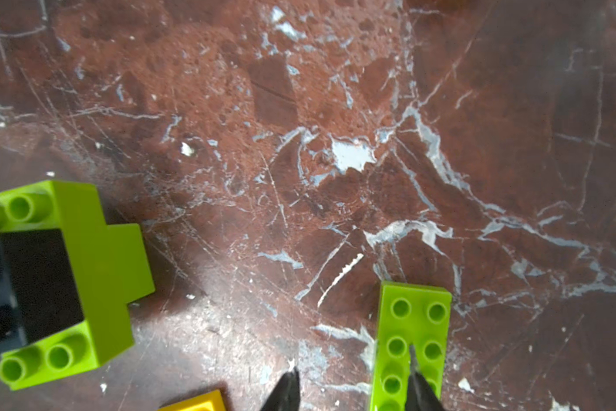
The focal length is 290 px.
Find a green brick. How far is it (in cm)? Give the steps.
Location: (413, 321)
Edge pixels: (375, 356), (444, 363)
Apparent span = sqrt((444 - 375)^2 + (363 - 356)^2) = 69 px
Actual span ≈ 3.2 cm
Depth = focal length * actual span / apparent span = 290 * 3.2 / 69 = 13.4 cm
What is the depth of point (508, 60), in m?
0.14
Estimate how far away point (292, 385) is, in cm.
8.6
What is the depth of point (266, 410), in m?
0.08
